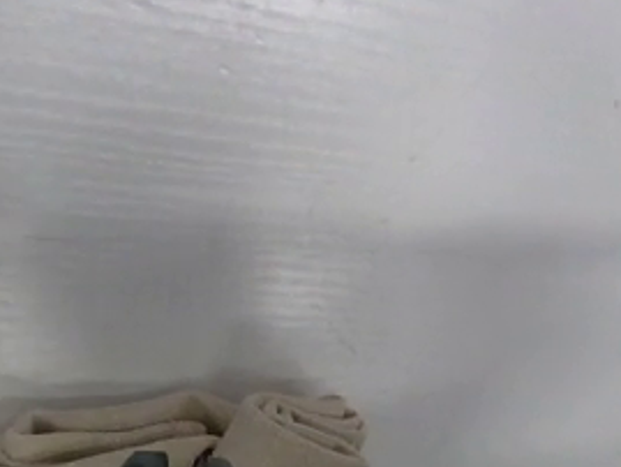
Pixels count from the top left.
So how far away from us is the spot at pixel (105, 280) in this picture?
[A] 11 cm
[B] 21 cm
B
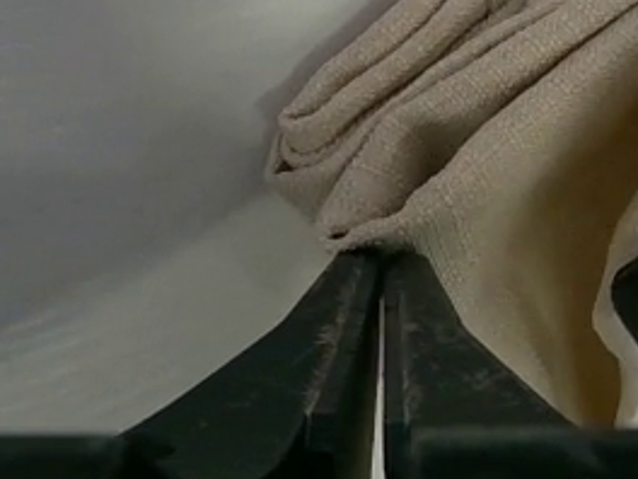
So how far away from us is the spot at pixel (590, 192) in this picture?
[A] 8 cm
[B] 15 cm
B
